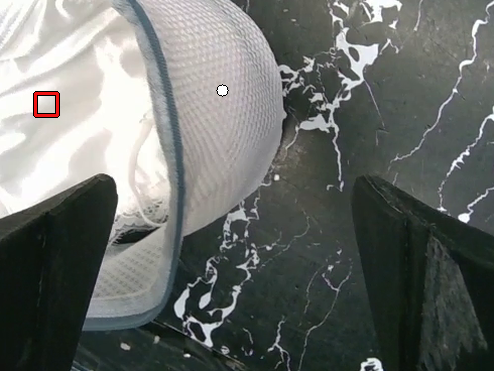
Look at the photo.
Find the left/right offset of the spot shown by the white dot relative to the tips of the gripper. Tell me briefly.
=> Should be 0.5 centimeters left.
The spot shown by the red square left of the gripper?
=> Yes.
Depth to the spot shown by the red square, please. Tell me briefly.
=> It's about 19.9 centimeters away.
